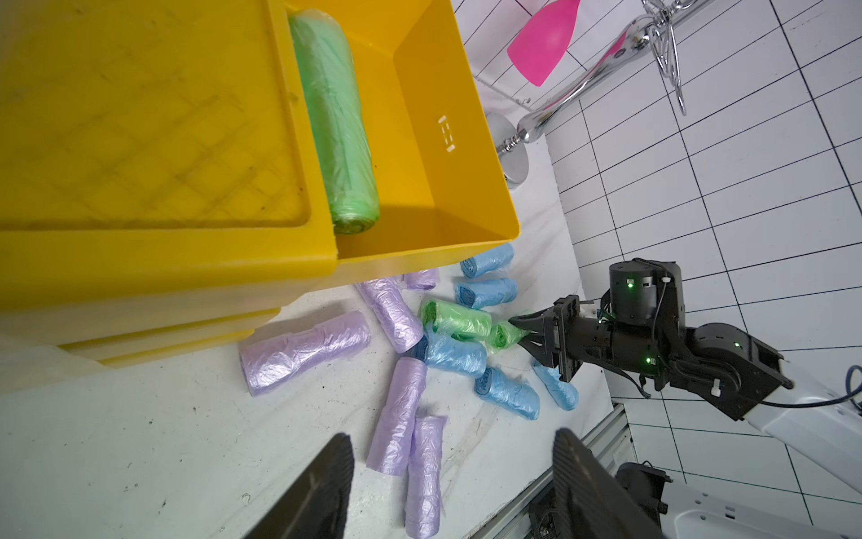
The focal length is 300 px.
What's the camera's distance to the green roll at [465, 322]? [inches] Number only.
16.1
In image terms, is the green roll at [465, 322] left of the end effector? True or false?
false
